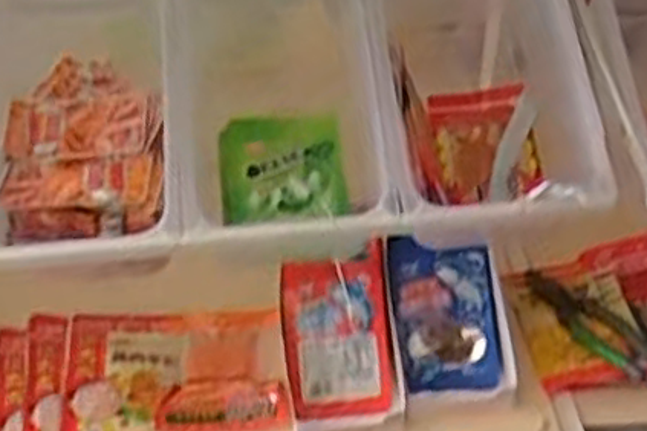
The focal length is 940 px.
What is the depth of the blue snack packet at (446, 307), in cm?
108.8
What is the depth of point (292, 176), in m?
0.980
